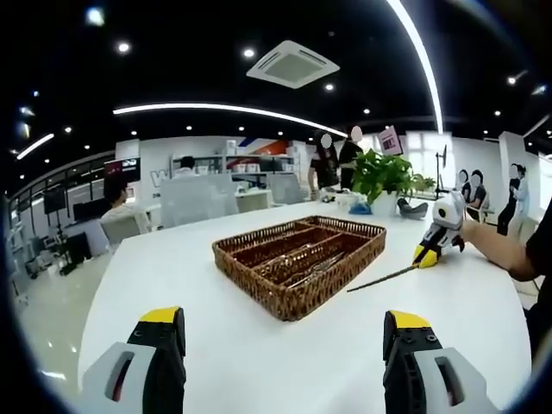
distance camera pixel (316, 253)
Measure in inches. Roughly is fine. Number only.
14
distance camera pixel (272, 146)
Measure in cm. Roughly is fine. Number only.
585
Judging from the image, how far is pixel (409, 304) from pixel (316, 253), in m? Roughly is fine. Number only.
0.20
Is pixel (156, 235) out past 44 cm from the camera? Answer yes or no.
Yes.
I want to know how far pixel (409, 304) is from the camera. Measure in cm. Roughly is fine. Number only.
20
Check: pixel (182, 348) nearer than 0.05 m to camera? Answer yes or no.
No.
